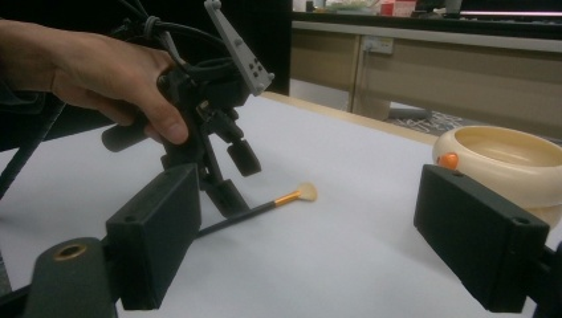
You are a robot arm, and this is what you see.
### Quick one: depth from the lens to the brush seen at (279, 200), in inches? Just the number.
12.8

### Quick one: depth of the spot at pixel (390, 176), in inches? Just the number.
14.8

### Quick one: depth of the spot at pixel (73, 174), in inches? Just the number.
14.9

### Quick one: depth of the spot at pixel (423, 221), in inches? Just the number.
3.8

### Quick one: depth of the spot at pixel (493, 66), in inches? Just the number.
52.9

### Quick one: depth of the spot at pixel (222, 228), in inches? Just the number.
11.6

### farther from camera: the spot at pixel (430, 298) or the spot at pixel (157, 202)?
spot at pixel (430, 298)

